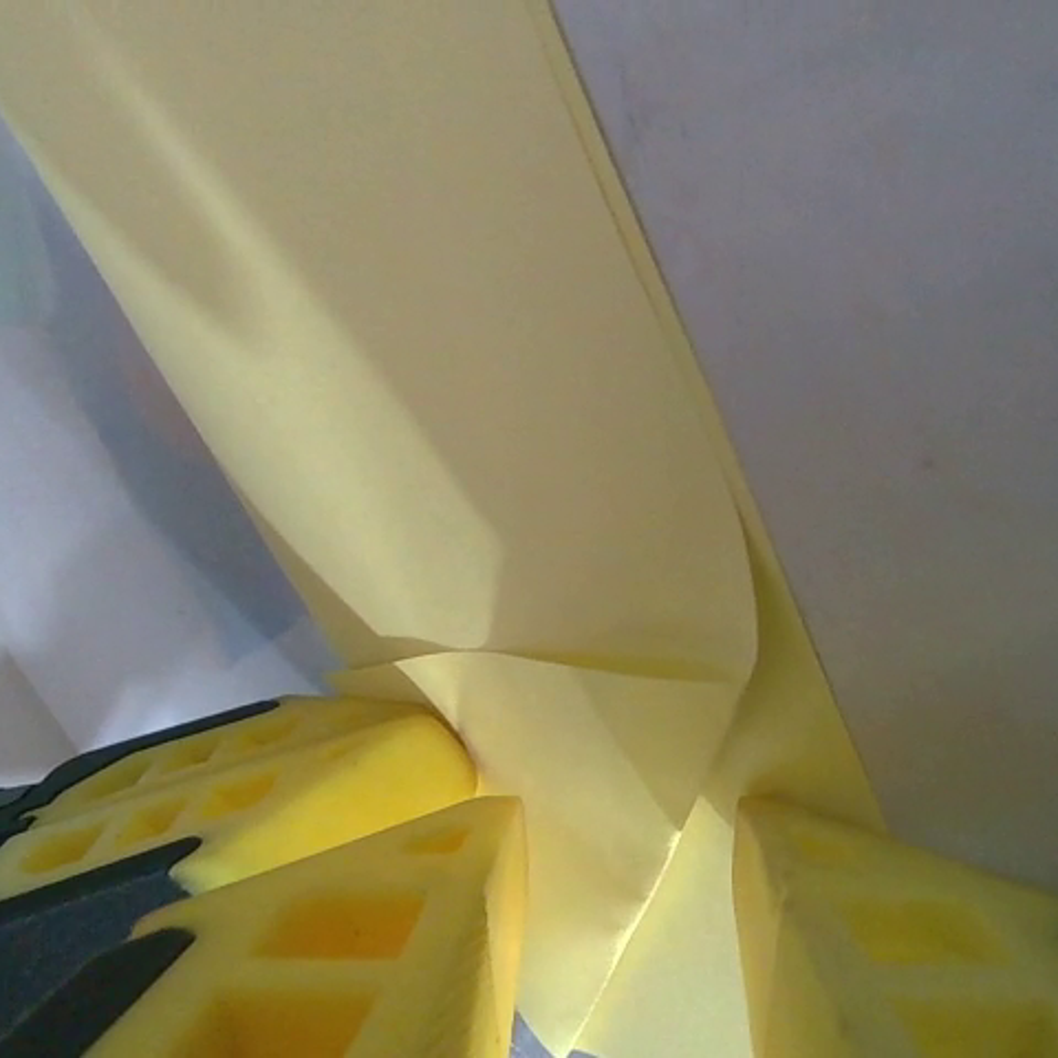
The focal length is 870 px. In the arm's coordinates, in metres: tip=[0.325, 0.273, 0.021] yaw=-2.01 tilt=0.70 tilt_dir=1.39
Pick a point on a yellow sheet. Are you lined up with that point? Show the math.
Yellow sheet: pixel (353, 219)
Spot straight below the gripper: (677, 792)
Offset right in the picture ~ -0.041 m
Offset up in the picture ~ 0.057 m
Picture right, in the arm's axes = (cos(yaw), sin(yaw)) = (cos(-2.01), sin(-2.01)) = (-0.425, -0.905)
Picture up, in the arm's axes = (-sin(yaw), cos(yaw)) = (0.905, -0.425)
Move = offset right * picture right + offset up * picture up = -0.041 * (-0.425, -0.905) + 0.057 * (0.905, -0.425) = (0.069, 0.013) m
Goal = tip + move = (0.325, 0.273) + (0.069, 0.013) = (0.394, 0.286) m
Distance to move = sqrt(0.069**2 + 0.013**2) = 0.070 m
Lined up (within 0.02 m)? 0.070 >= 0.02, so no
